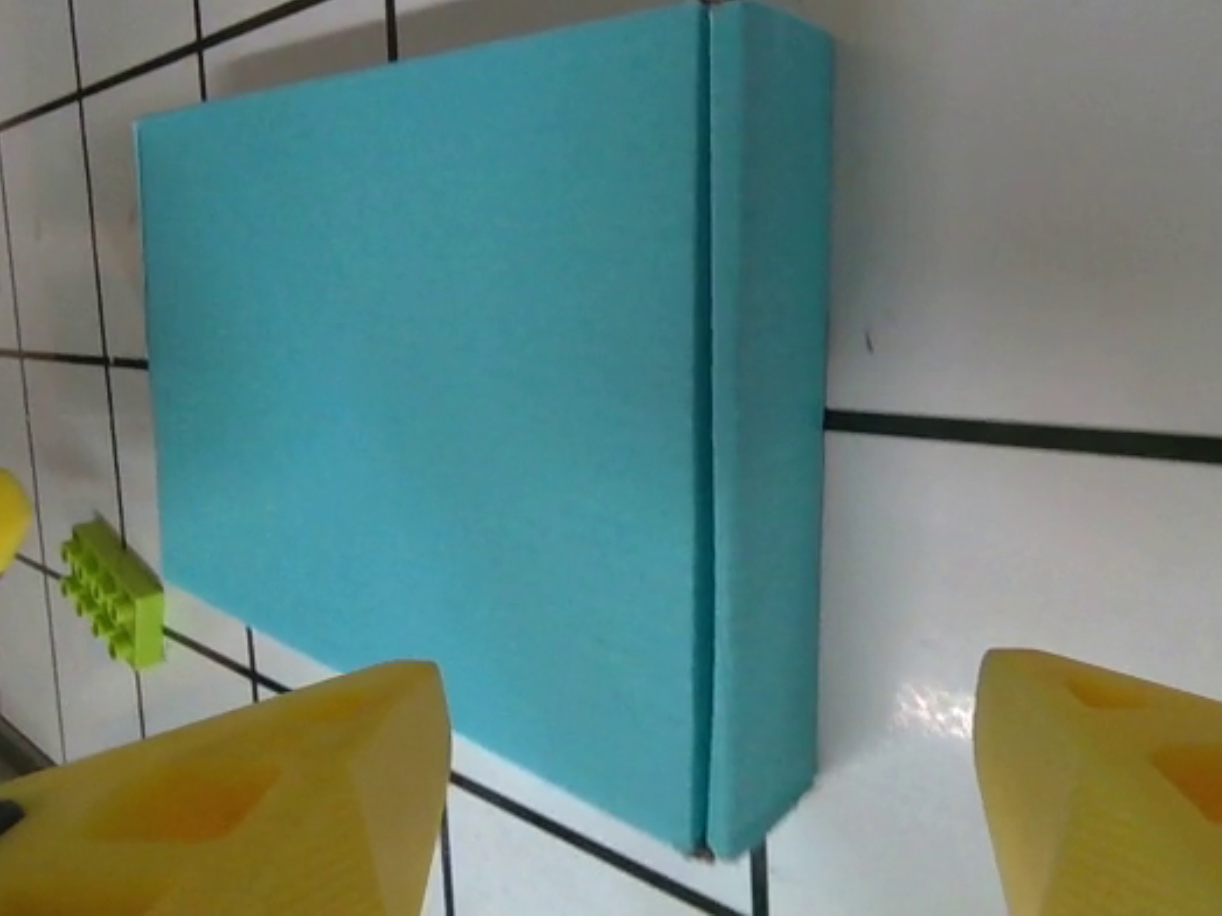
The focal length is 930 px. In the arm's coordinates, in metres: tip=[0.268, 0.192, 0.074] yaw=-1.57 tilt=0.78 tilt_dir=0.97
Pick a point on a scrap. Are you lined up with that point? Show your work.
Scrap: at (115, 592)
Spot straight below the gripper: (963, 566)
Offset right in the image: about -0.323 m
Offset up in the image: about -0.060 m
Image right, in the arm's axes = (cos(yaw), sin(yaw)) = (cos(-1.57), sin(-1.57)) = (0.001, -1.000)
Image up, in the arm's axes = (-sin(yaw), cos(yaw)) = (1.000, 0.001)
Move = offset right * image right + offset up * image up = -0.323 * (0.001, -1.000) + (-0.060) * (1.000, 0.001) = (-0.060, 0.323) m
Goal = tip + move = (0.268, 0.192) + (-0.060, 0.323) = (0.208, 0.515) m
Length of the move = sqrt((-0.060)^2 + 0.323^2) = 0.329 m
Lined up (within 0.02 m)? 0.329 >= 0.02, so no
